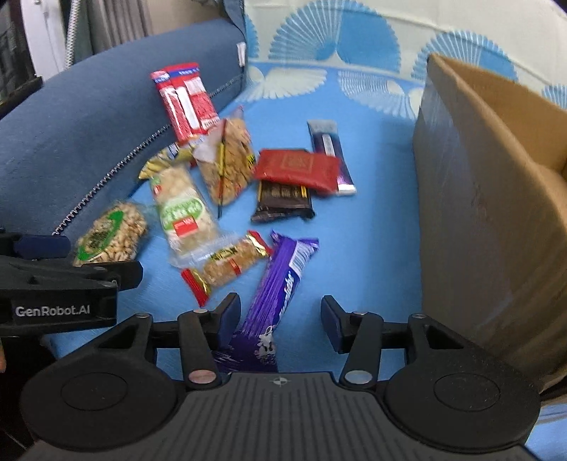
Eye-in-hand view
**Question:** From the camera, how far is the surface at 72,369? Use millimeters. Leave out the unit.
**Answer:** 47

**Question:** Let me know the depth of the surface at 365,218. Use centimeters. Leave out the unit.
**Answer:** 22.8

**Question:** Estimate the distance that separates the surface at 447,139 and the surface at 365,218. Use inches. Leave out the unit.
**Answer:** 4.0

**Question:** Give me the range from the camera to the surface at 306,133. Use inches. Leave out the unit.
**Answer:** 13.1

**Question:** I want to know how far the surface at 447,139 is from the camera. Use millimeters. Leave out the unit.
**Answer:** 158

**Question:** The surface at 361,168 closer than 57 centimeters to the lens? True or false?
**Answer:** true

